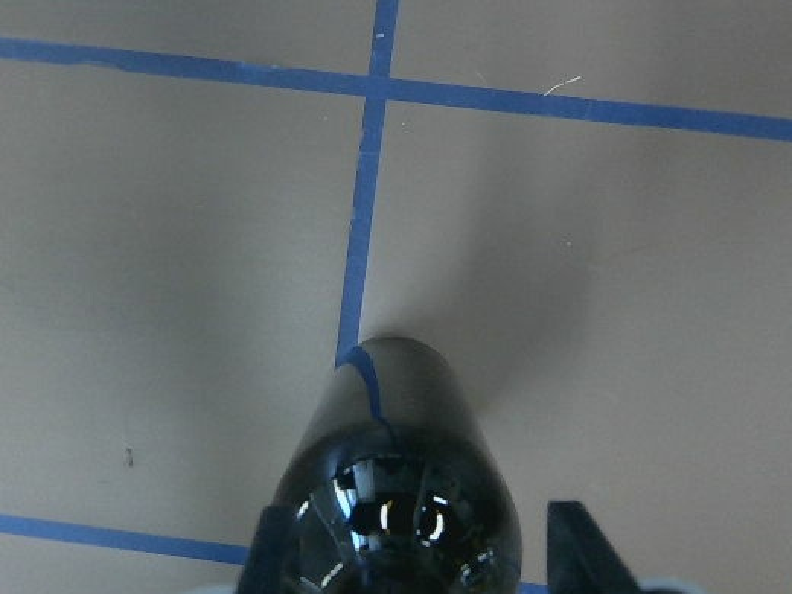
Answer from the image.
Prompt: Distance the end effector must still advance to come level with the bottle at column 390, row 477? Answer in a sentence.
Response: Ignoring sideways offset, the bottle at column 390, row 477 is ahead of the fingertips along the approach axis by 3.0 centimetres.

